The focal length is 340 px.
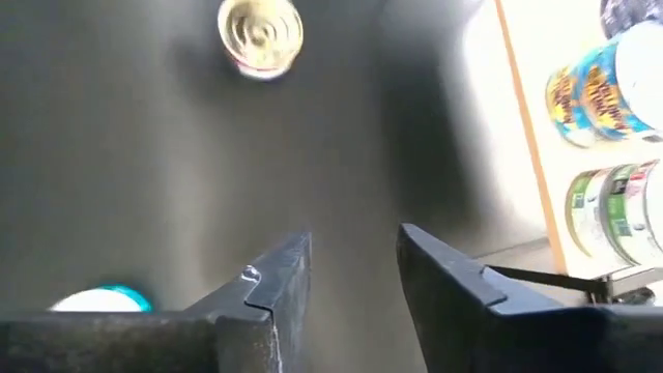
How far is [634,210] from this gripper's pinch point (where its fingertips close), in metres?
0.25

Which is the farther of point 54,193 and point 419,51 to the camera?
point 419,51

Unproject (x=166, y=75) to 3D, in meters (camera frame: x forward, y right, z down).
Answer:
(0.367, -0.181, -0.121)

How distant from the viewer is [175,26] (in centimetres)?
37.7

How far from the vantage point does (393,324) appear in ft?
1.29

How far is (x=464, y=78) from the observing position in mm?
468

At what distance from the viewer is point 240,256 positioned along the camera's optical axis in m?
0.36

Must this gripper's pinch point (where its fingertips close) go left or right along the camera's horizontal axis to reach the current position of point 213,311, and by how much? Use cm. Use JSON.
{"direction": "left", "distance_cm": 3.0}

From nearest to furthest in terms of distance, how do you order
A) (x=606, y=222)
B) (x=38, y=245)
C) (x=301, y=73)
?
(x=606, y=222) < (x=38, y=245) < (x=301, y=73)

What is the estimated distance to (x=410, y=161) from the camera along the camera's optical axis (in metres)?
0.43

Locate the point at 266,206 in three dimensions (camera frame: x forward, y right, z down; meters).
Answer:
(0.376, -0.072, 0.023)

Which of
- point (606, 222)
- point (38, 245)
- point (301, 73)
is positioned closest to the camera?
point (606, 222)

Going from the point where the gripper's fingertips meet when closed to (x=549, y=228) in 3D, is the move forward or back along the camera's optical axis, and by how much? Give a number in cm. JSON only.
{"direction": "forward", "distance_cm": 19.1}

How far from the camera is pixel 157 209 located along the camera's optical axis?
0.35 meters

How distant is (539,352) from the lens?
0.05 m

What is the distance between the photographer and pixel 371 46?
0.44 meters

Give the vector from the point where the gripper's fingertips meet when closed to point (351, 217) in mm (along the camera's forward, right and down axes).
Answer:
(290, 14, 18)

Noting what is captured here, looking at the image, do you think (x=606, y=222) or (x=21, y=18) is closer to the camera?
(x=606, y=222)

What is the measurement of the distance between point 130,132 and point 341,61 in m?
0.26

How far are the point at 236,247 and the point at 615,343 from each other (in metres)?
0.35

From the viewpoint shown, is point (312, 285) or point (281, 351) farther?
point (312, 285)

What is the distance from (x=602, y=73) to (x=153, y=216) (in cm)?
41.8

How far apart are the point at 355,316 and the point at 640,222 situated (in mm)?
271

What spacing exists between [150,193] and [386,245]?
268 mm

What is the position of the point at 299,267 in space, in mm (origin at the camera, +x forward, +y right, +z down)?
(80, -7, 19)

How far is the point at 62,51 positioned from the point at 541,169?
0.48 m

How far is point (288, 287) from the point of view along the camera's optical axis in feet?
0.23
